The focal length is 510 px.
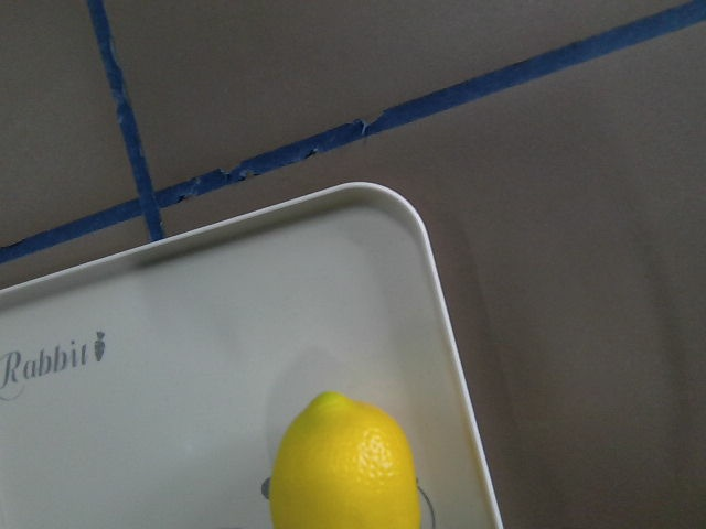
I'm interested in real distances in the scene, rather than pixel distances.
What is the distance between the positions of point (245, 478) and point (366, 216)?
6.14 inches

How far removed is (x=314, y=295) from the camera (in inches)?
10.42

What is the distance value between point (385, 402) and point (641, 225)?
0.146 meters

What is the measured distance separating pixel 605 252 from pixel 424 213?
0.085 m

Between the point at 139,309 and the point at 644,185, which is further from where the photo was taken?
the point at 139,309

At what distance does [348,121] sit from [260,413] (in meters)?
0.161

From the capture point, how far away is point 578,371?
0.238 metres

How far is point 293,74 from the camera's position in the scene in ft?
0.876

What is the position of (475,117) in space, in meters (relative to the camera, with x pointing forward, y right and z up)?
(0.246, 0.059, 0.070)

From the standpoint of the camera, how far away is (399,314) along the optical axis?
25.4cm

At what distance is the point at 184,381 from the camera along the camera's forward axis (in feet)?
0.929

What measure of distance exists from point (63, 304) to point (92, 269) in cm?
3.6

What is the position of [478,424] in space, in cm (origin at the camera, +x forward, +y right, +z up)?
(24.8, 6.0, -7.9)

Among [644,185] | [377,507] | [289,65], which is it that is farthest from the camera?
[289,65]

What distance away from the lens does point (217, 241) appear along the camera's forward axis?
276mm

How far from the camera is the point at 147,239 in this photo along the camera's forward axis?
28.9cm

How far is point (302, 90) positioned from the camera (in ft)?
0.873

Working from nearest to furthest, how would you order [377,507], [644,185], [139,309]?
[377,507] → [644,185] → [139,309]

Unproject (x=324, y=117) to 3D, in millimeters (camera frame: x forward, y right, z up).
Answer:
(264, -15, 75)

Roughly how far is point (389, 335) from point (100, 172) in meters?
0.191

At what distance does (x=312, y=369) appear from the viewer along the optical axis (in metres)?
0.266

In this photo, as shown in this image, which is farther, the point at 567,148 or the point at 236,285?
the point at 236,285

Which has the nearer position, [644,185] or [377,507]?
[377,507]
